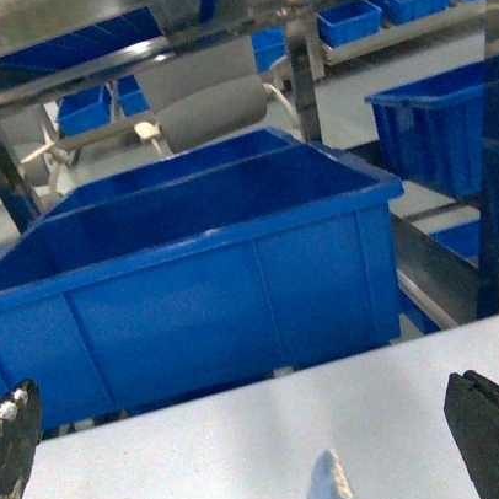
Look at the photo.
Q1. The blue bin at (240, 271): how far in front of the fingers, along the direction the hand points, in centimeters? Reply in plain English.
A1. In the pointing direction, the distance still to close between the jaws and the blue bin at (240, 271) is 33.4 centimeters.

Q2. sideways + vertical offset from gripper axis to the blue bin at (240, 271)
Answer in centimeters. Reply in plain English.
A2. The alignment correction needed for the blue bin at (240, 271) in the tool frame is 2.5 centimeters to the right and 16.0 centimeters down.

